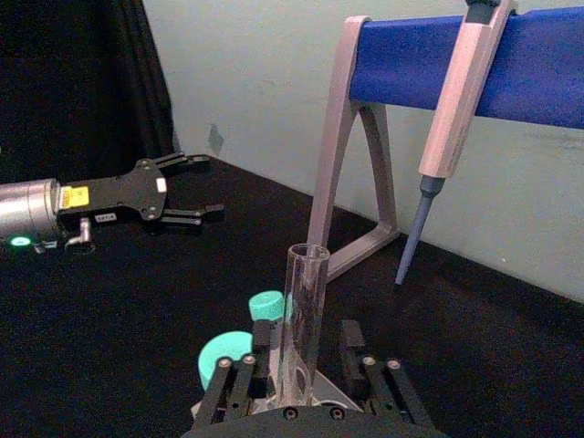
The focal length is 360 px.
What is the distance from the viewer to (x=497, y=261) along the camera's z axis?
421 millimetres

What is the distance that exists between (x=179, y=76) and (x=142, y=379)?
2.352ft

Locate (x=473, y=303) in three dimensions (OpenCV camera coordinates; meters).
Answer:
(0.192, 0.088, 0.374)

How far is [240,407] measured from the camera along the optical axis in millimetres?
113

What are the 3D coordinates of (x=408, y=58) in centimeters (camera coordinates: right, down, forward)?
(9.7, -13.2, 29.3)

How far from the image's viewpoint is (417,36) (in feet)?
0.933

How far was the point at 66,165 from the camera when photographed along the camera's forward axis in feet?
2.798

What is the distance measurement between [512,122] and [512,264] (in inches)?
6.31

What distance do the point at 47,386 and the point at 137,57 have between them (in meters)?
0.773

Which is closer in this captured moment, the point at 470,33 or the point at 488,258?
the point at 470,33

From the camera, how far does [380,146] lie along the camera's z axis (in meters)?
0.405

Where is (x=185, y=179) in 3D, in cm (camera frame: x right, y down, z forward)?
(-21.4, -8.2, 73.7)

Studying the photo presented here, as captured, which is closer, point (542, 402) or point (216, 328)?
point (542, 402)

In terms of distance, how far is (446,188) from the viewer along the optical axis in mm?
434

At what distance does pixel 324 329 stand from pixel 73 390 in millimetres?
232

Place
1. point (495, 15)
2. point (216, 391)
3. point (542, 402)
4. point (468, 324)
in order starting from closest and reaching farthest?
point (216, 391)
point (495, 15)
point (542, 402)
point (468, 324)

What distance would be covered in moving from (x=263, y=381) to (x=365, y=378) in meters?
0.037

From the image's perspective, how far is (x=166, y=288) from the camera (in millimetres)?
427

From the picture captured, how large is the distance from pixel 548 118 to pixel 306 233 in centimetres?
33.8

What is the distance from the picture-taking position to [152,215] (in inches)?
13.16

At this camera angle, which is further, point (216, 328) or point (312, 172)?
point (312, 172)

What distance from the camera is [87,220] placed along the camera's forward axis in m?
0.332

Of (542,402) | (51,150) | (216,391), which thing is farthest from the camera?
(51,150)
